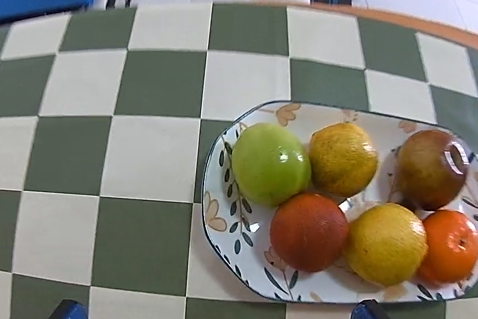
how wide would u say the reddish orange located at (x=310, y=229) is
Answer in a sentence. That'd be about 2.0 in.
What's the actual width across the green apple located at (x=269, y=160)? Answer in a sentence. It measures about 2.1 in.
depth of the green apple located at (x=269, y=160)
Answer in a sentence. The green apple located at (x=269, y=160) sits about 8.8 in away.
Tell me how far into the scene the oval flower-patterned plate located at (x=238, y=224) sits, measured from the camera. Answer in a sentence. That's 10.2 in.
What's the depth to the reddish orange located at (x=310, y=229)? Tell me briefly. Roughly 8.3 in.
